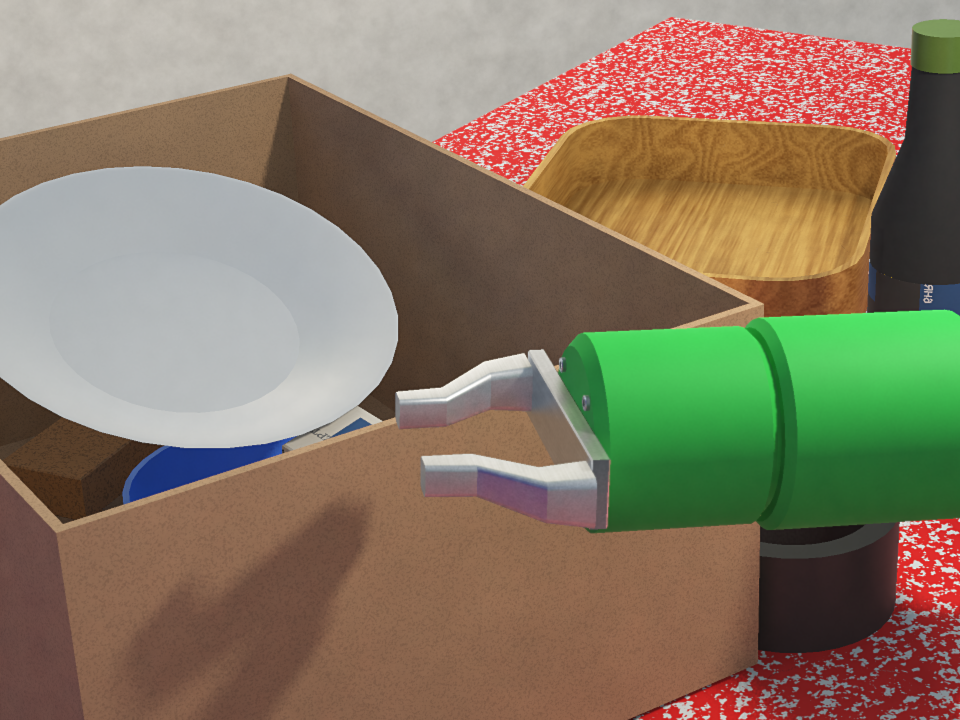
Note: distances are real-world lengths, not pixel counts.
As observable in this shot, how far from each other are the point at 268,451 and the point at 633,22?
116.57 inches

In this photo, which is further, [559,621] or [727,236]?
[727,236]

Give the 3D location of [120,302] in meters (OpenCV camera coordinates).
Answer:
(-0.168, -0.027, 0.957)

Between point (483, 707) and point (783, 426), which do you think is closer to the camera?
point (783, 426)

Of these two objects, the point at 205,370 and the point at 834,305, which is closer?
the point at 205,370

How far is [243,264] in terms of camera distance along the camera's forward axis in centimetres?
99.6

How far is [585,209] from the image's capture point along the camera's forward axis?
4.544ft

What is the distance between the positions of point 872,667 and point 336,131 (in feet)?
1.33

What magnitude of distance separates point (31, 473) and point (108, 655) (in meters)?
0.34

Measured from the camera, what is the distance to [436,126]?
151.21 inches

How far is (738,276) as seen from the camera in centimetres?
115.6

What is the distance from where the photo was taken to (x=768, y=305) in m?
1.16

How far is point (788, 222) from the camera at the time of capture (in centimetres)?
134.8

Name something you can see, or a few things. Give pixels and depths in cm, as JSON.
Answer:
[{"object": "plate", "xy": [187, 308], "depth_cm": 96.4}]

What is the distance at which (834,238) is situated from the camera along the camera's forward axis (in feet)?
4.33

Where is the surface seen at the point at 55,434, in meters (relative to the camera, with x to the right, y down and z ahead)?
(-0.218, 0.038, 1.051)

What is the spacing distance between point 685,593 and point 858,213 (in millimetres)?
572

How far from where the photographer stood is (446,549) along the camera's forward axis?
0.77 m
